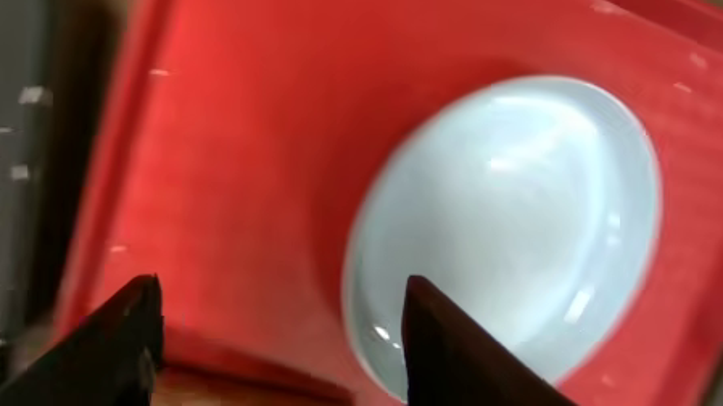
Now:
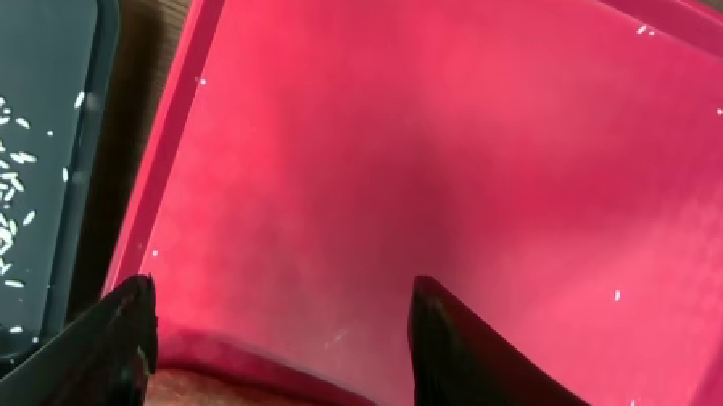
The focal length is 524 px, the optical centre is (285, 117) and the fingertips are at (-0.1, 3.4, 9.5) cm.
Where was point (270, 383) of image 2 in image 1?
[244, 376]
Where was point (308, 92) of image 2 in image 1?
[268, 82]
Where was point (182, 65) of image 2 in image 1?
[135, 57]
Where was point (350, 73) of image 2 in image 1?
[310, 57]
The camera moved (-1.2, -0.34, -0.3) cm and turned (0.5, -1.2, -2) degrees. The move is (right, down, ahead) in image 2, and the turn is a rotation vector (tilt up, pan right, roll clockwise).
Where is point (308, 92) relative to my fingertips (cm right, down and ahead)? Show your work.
Same point in image 1: (268, 82)
Lens distortion: small
Corrected for the turn = (268, 82) rotated by (-0.5, 1.2, 2) degrees = (280, 86)
Parallax in x = 280 − 308 = -28 px
Pixels from centre = 280 − 285 = -5 px
Depth = (focal length × move right − pixels from centre × move ahead) ÷ parallax = (524 × (-1.2) − (-5) × (-0.3)) ÷ (-28) = (-628.8 − 1.5) ÷ (-28) = -630.3 ÷ (-28) = 22.5 cm
Right of the camera = (x − centre x) × depth ÷ focal length = (308 − 285) × 22.5 ÷ 524 = 1.0 cm
Down from the camera = (y − centre y) × depth ÷ focal length = (92 − 117) × 22.5 ÷ 524 = -1.1 cm
Offset = (right, down, depth) − fingertips = (1.0, -1.1, 22.5) − (-0.1, 3.4, 9.5) = (1.1, -4.5, 13.0) cm
Between the fingers? no
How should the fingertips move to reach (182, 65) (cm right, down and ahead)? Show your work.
Same point in image 1: (135, 57)
Lens distortion: small
Corrected for the turn = (135, 57) rotated by (-0.5, 1.2, 2) degrees = (149, 57)
Parallax in x = 149 − 182 = -33 px
Pixels from centre = 149 − 285 = -136 px
Depth = (focal length × move right − pixels from centre × move ahead) ÷ parallax = (524 × (-1.2) − (-136) × (-0.3)) ÷ (-33) = (-628.8 − 40.8) ÷ (-33) = -669.6 ÷ (-33) = 20.3 cm
Right of the camera = (x − centre x) × depth ÷ focal length = (182 − 285) × 20.3 ÷ 524 = -4.0 cm
Down from the camera = (y − centre y) × depth ÷ focal length = (65 − 117) × 20.3 ÷ 524 = -2.0 cm
Offset = (right, down, depth) − fingertips = (-4.0, -2.0, 20.3) − (-0.1, 3.4, 9.5) = (-3.9, -5.4, 10.8) cm
Between the fingers? no
